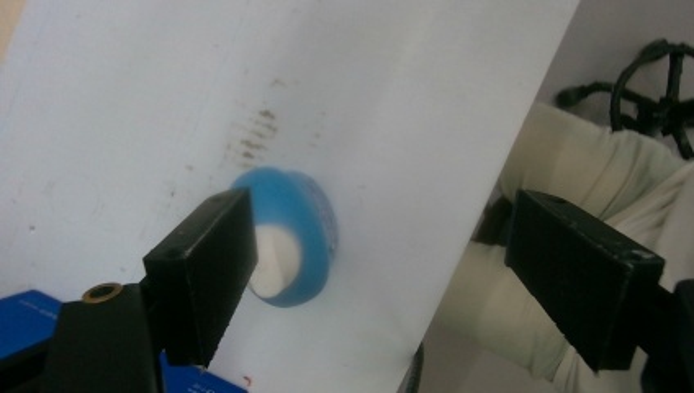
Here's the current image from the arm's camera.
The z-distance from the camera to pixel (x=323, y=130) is 36 cm.
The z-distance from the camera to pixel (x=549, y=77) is 98 cm.
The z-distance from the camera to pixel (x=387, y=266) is 36 cm.
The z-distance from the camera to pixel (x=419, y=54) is 35 cm.
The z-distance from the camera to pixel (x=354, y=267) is 36 cm.
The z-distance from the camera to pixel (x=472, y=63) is 35 cm.
